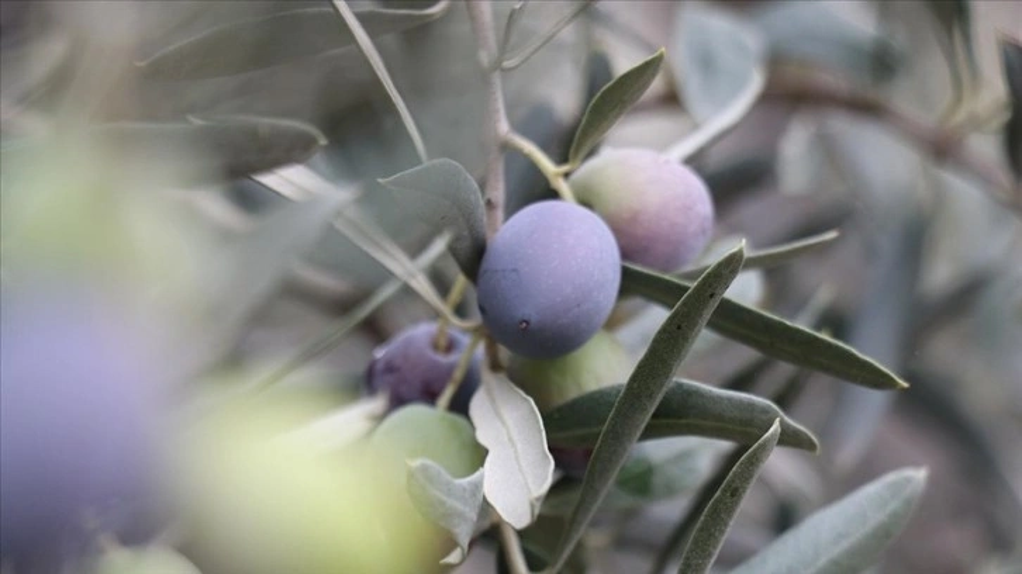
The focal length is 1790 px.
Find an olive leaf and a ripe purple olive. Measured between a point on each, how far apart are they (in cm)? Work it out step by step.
Olive leaf: pixel (767, 332), depth ~ 23.1 cm
Ripe purple olive: pixel (548, 279), depth ~ 22.4 cm
Difference across the image ~ 2.9 cm
Depth difference = 23.1 - 22.4 = 0.7 cm
Distance = sqrt(difference across the image**2 + depth difference**2) = sqrt(2.9**2 + 0.7**2) = 3.0 cm
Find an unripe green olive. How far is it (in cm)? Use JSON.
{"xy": [648, 206], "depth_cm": 24.1}
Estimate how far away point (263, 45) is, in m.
0.238
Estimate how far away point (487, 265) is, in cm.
22.9
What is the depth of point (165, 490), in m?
0.203
